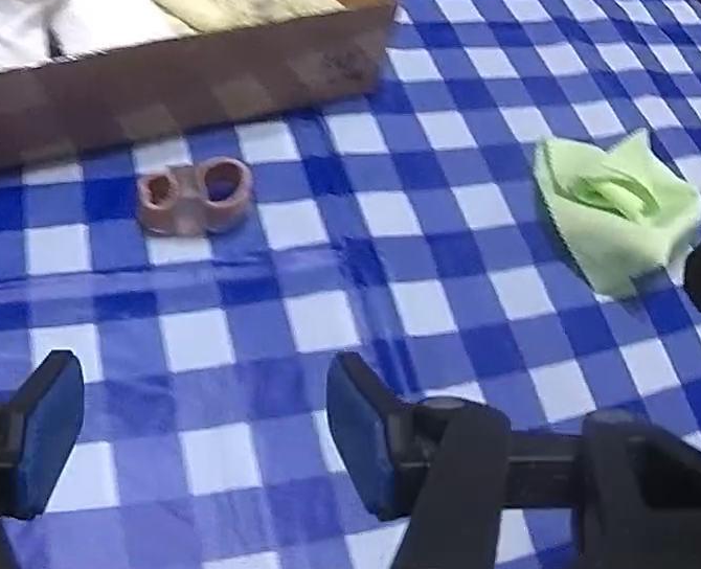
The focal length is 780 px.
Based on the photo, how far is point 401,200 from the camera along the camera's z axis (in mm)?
396

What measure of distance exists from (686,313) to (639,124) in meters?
0.14

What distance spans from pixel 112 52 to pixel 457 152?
0.20 meters

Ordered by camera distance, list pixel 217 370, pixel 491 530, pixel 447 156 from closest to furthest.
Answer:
pixel 491 530
pixel 217 370
pixel 447 156

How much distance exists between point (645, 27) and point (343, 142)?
0.30 m

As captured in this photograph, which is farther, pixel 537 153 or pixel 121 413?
pixel 537 153

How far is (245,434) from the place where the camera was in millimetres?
310

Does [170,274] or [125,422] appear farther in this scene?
[170,274]

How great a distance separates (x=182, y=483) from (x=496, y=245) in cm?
19.7

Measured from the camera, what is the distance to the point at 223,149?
0.39 metres

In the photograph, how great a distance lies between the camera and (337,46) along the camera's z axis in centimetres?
38.6

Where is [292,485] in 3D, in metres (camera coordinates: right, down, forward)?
(-0.021, 0.080, 0.303)

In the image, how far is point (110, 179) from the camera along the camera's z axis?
0.36 m

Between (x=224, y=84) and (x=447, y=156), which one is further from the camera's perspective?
(x=447, y=156)

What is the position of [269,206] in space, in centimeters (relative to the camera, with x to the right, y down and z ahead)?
(-3.9, -3.8, 37.6)

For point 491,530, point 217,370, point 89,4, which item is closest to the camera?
point 491,530

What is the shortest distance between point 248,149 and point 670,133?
0.28 metres

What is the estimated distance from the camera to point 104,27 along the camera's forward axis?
1.200 feet

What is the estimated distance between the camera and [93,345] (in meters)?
0.32

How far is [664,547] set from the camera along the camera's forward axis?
7.0 cm

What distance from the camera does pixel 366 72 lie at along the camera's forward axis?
0.41m

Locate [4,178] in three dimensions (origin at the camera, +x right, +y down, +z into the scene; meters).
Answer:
(-0.167, -0.050, 0.350)

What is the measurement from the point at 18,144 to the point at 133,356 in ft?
0.39
